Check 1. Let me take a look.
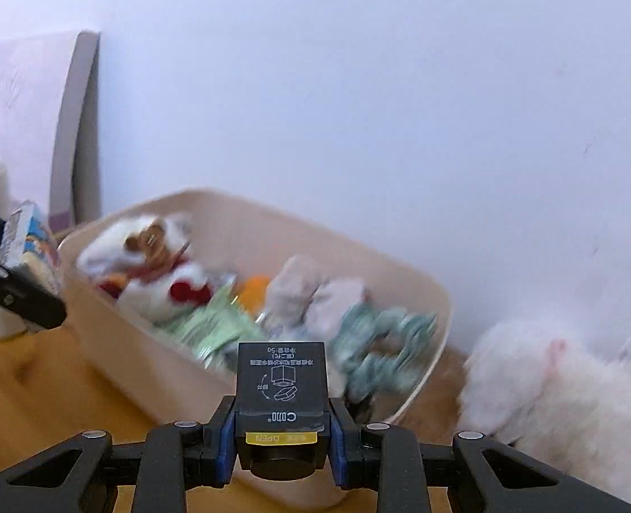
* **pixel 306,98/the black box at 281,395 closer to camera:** black box at 281,395
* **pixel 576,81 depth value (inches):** 12.0
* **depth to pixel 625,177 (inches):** 12.3
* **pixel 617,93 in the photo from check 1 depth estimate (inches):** 11.4
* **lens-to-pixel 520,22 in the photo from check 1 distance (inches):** 12.1
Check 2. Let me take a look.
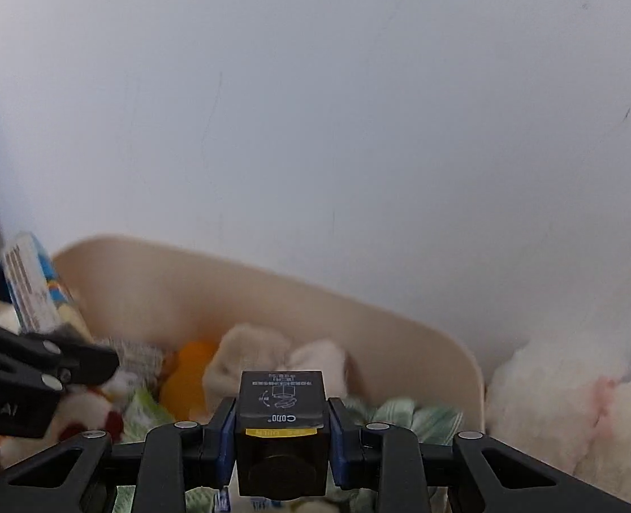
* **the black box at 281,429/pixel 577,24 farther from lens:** pixel 577,24
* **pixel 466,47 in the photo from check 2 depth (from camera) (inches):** 8.6
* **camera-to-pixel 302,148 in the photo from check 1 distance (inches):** 17.9
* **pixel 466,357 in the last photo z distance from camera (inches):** 8.6
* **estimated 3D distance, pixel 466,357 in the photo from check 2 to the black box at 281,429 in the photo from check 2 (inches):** 5.7
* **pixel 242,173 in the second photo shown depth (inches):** 12.1
